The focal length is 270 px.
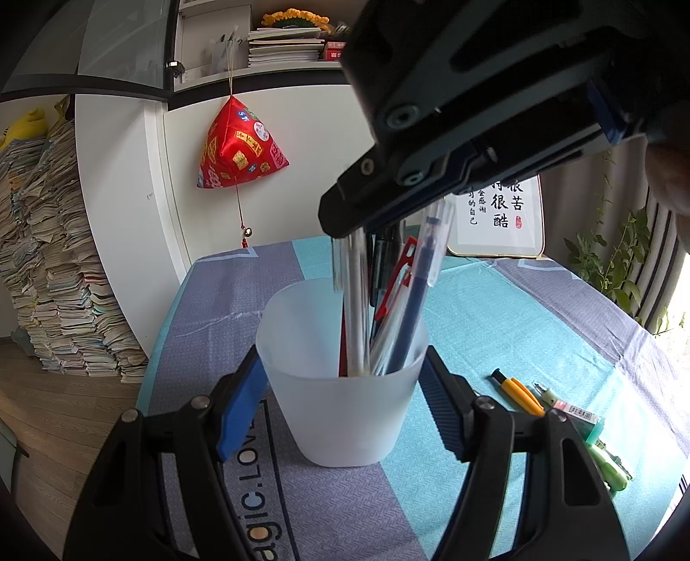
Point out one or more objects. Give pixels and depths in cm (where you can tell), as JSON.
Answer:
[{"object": "yellow utility knife", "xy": [520, 391], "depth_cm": 15.9}, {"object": "light green highlighter", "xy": [608, 468]}, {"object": "labelled sleeve", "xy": [580, 421]}, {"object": "frosted white plastic cup", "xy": [345, 410], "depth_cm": 9.2}]

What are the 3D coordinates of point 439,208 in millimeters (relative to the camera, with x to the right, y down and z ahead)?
(35, -28, 94)

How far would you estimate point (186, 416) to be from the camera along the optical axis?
63 millimetres

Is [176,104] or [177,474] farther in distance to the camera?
[176,104]

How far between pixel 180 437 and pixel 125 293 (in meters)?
0.73

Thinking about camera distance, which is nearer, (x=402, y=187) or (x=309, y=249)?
(x=402, y=187)

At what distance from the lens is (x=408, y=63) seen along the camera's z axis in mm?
29

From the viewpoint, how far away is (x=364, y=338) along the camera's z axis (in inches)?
4.45

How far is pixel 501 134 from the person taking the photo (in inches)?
2.80

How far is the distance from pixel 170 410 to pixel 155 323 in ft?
1.96

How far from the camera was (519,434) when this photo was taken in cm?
6.2

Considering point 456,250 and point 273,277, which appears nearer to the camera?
point 273,277

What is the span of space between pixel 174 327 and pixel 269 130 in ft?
1.55

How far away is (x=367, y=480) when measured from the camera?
12.4 cm

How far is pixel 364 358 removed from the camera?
11.3cm

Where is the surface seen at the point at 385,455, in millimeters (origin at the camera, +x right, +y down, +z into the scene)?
(23, 105, 135)

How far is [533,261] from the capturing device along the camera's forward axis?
1.170ft

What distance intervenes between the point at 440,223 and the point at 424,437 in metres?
0.14
